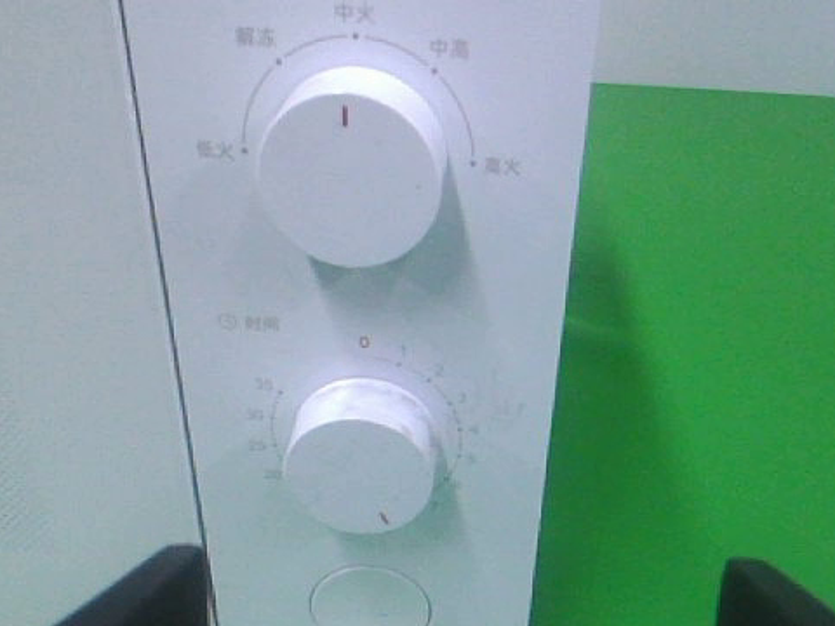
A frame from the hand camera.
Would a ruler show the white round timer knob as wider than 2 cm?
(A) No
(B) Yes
(B)

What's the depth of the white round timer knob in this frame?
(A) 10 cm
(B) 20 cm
(B)

